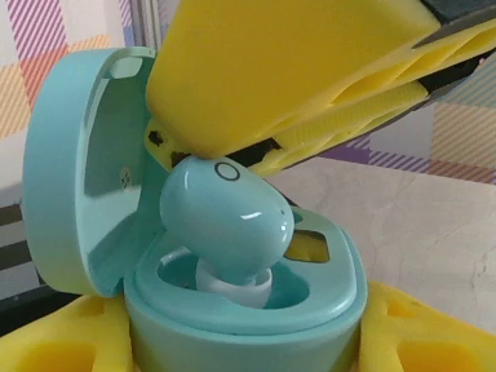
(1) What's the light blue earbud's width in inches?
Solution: 0.8 inches
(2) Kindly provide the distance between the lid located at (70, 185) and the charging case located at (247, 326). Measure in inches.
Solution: 1.2 inches
